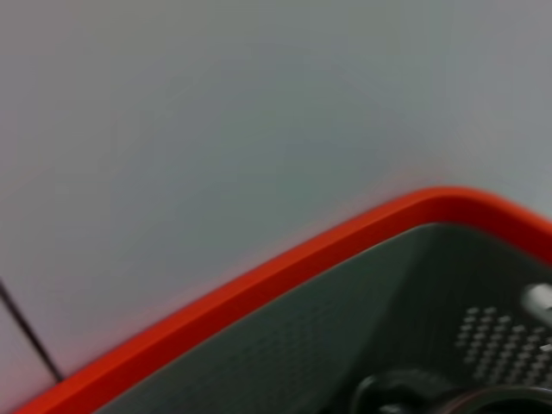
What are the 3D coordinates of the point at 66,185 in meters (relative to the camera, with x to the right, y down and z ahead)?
(-0.076, -0.009, 0.198)

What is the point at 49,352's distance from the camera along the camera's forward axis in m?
0.236

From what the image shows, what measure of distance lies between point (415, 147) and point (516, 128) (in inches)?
4.22

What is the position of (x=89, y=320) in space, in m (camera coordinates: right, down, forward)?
(-0.081, 0.050, 0.239)

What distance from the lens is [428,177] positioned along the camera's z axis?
34.1 centimetres

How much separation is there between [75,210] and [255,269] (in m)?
0.108

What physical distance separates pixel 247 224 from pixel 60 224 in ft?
0.300

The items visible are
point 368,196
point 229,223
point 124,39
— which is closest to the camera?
point 124,39

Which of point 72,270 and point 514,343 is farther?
point 514,343

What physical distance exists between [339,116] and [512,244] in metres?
0.138

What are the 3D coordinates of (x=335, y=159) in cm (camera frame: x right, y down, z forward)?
(3.4, -2.7, 27.8)

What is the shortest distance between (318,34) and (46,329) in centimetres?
17.3

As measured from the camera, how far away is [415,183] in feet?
1.101

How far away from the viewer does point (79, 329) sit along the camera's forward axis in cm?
23.9

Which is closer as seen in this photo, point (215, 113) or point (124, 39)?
point (124, 39)

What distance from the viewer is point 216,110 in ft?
0.714

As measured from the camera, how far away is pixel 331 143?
26.9cm

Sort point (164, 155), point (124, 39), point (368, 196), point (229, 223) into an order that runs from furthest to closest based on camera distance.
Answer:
point (368, 196)
point (229, 223)
point (164, 155)
point (124, 39)

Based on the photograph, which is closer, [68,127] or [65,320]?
[68,127]

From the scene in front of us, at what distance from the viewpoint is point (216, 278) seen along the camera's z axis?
0.893 feet

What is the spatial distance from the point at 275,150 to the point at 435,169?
0.139 m

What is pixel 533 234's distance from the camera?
0.988 ft

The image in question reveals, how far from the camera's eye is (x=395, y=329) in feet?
1.286
